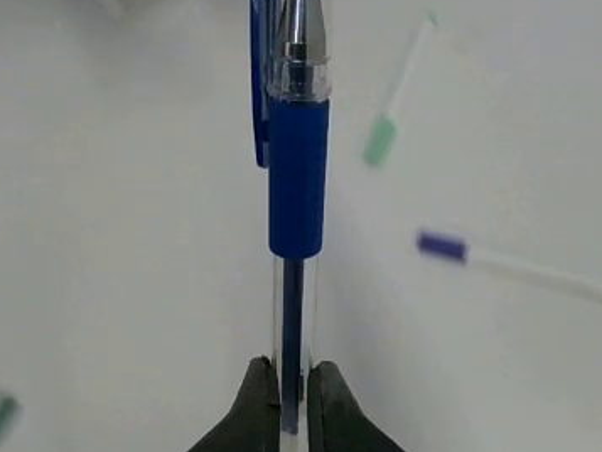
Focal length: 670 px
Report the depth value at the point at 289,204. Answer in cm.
11.8 centimetres.
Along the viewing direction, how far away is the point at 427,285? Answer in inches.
15.8 inches.
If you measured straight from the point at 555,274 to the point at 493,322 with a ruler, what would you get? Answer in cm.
4.7 centimetres.
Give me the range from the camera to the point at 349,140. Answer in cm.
45.8 centimetres.
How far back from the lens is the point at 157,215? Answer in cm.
46.6 centimetres.
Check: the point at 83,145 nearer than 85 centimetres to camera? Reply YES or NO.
YES.
